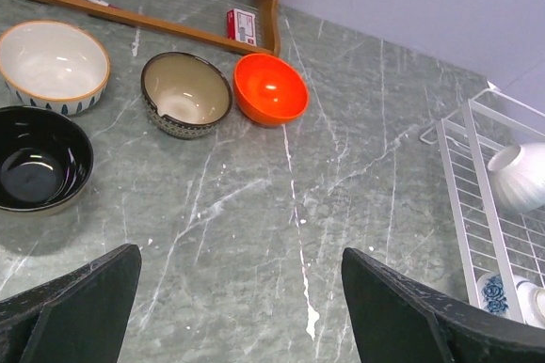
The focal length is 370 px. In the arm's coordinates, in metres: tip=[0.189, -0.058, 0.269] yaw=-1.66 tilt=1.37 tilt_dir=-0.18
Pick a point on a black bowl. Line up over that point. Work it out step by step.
Black bowl: at (23, 158)
Spot straight below the gripper: (141, 340)
Offset right in the picture ≈ -0.144 m
Offset up in the picture ≈ 0.163 m
Picture right, in the arm's axes = (cos(yaw), sin(yaw)) = (cos(-1.66), sin(-1.66)) = (-0.089, -0.996)
Picture up, in the arm's axes = (-sin(yaw), cos(yaw)) = (0.996, -0.089)
Move = offset right × picture right + offset up × picture up = -0.144 × (-0.089, -0.996) + 0.163 × (0.996, -0.089) = (0.175, 0.129) m
Goal = tip + move = (0.189, -0.058) + (0.175, 0.129) = (0.364, 0.071) m
Length of the move = √(0.175² + 0.129²) = 0.217 m
Already lined up (within 0.02 m)? 0.217 ≥ 0.02, so no
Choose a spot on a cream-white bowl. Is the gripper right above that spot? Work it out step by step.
Cream-white bowl: at (52, 64)
Spot straight below the gripper: (141, 340)
Offset right in the picture ≈ -0.148 m
Offset up in the picture ≈ 0.296 m
Picture right, in the arm's axes = (cos(yaw), sin(yaw)) = (cos(-1.66), sin(-1.66)) = (-0.089, -0.996)
Picture up, in the arm's axes = (-sin(yaw), cos(yaw)) = (0.996, -0.089)
Move = offset right × picture right + offset up × picture up = -0.148 × (-0.089, -0.996) + 0.296 × (0.996, -0.089) = (0.308, 0.121) m
Goal = tip + move = (0.189, -0.058) + (0.308, 0.121) = (0.497, 0.063) m
Length of the move = √(0.308² + 0.121²) = 0.331 m
Lined up (within 0.02 m)? 0.331 ≥ 0.02, so no
